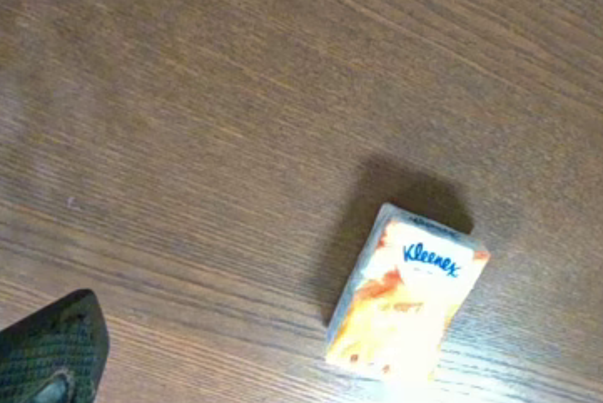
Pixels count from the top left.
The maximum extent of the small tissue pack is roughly seven centimetres.
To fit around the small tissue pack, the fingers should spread five centimetres.
